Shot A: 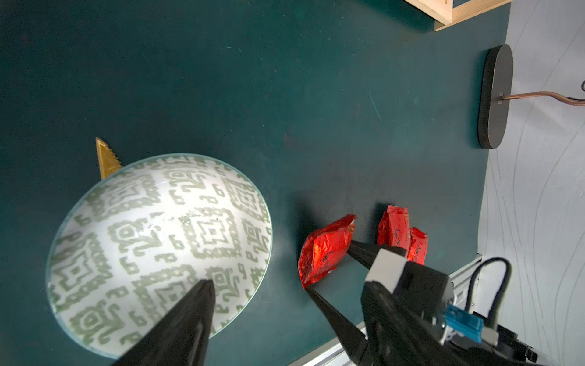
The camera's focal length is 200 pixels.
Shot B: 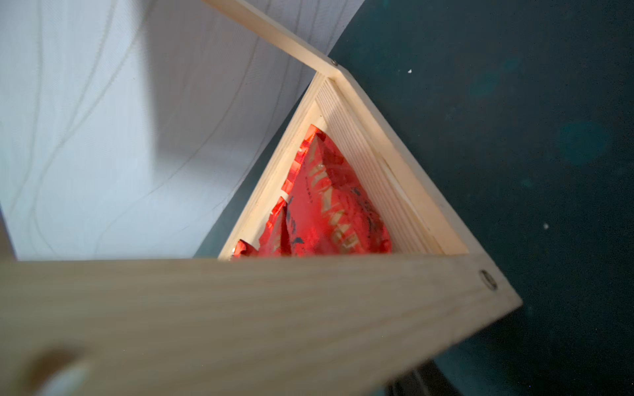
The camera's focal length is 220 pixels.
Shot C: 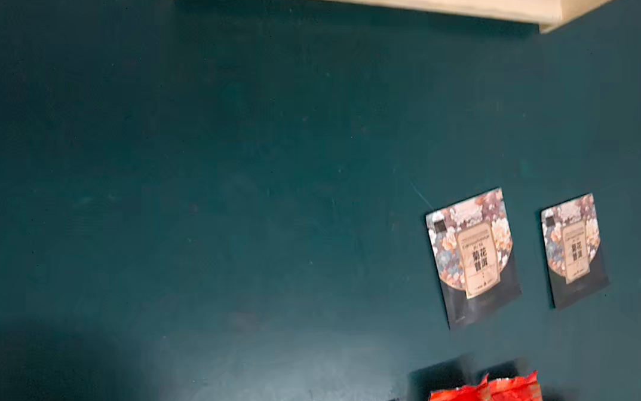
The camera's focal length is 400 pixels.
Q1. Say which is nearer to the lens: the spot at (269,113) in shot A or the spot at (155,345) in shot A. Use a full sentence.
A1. Of the spot at (269,113) in shot A and the spot at (155,345) in shot A, the one in front from the camera's view is the spot at (155,345) in shot A.

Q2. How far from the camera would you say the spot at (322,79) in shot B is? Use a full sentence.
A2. The estimated depth of the spot at (322,79) in shot B from the camera is 16.9 centimetres.

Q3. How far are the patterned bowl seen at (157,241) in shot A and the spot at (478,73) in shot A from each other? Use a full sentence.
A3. Measured in 3D, the distance from the patterned bowl seen at (157,241) in shot A to the spot at (478,73) in shot A is 63.9 centimetres.

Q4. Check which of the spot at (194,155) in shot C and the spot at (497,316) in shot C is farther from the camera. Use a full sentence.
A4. Seen from the camera, of the spot at (194,155) in shot C and the spot at (497,316) in shot C the further one is the spot at (497,316) in shot C.

